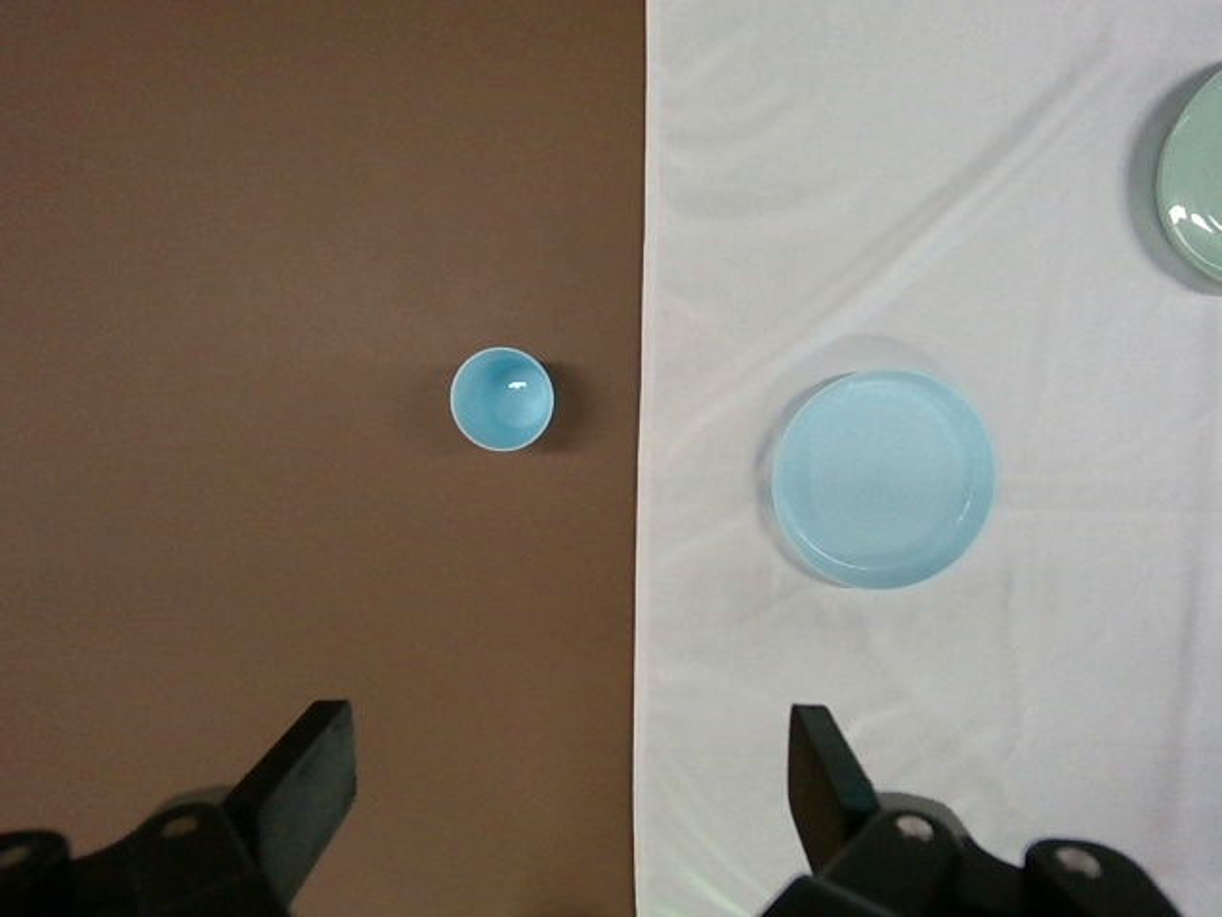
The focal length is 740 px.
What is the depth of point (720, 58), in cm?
59.3
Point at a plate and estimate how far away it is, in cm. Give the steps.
Position in the image: (881, 480)
Edge pixels: (770, 479), (995, 479)
Size in the image = 995 − 770 = 225 px
True size ≈ 19.2 cm
Distance from the camera = focal length × true size ÷ size in the image = 740 × 19.2 ÷ 225 = 63.1 cm
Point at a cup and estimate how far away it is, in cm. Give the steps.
Position in the image: (501, 398)
Edge pixels: (449, 400), (554, 400)
Size in the image = 554 − 449 = 105 px
True size ≈ 8.5 cm
Distance from the camera = focal length × true size ÷ size in the image = 740 × 8.5 ÷ 105 = 59.9 cm
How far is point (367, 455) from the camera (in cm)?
63.5
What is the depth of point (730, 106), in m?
0.597
